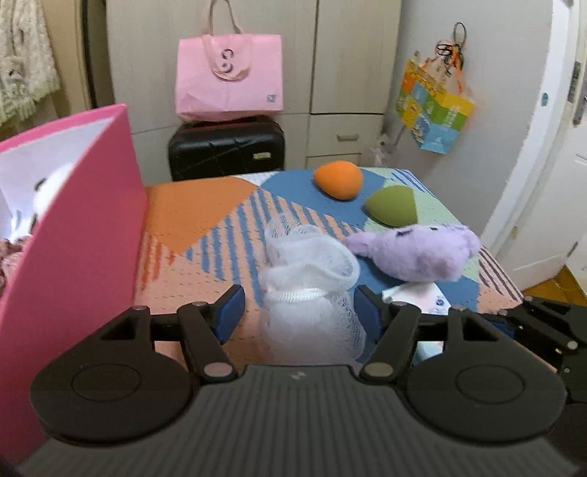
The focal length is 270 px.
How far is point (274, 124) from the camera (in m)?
0.805
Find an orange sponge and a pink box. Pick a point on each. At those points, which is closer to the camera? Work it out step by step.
Orange sponge: at (339, 179), depth ≈ 27.2 cm
Pink box: at (72, 282), depth ≈ 9.2 cm
Depths: 9.2 < 27.2
Closer to the camera: pink box
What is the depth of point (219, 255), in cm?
21.7
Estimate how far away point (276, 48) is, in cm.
69.3
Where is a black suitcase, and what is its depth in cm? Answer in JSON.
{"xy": [215, 149], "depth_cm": 72.2}
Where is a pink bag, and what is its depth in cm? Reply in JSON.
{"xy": [229, 76], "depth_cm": 69.1}
